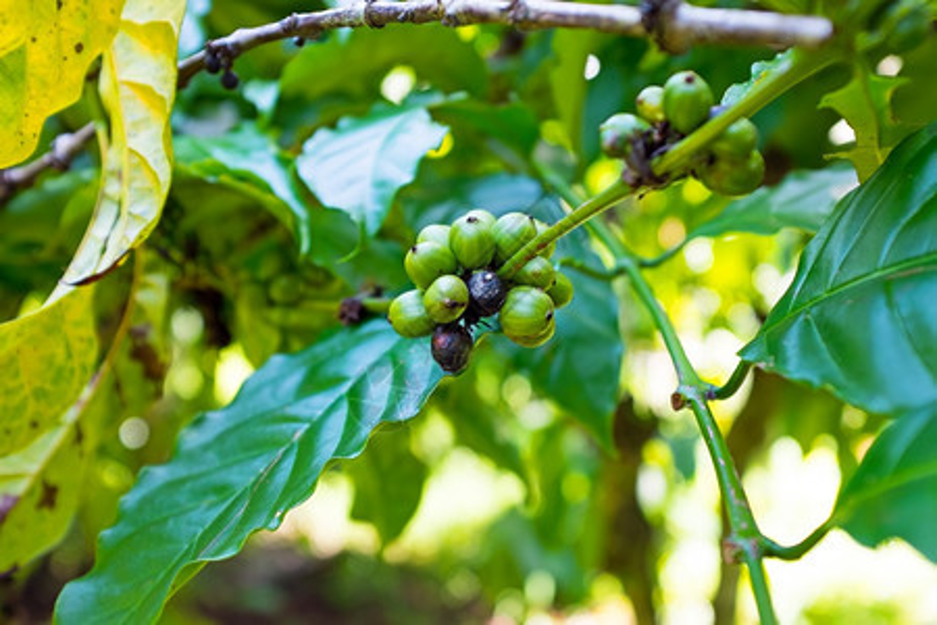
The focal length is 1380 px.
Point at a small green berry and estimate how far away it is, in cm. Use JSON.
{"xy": [686, 101], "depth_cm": 27.8}
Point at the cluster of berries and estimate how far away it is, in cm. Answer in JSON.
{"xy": [477, 286], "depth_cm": 31.5}
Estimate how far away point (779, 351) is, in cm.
30.4
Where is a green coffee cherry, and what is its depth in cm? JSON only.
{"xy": [733, 176], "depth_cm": 28.4}
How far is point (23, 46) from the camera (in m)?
0.339
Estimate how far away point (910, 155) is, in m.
0.310
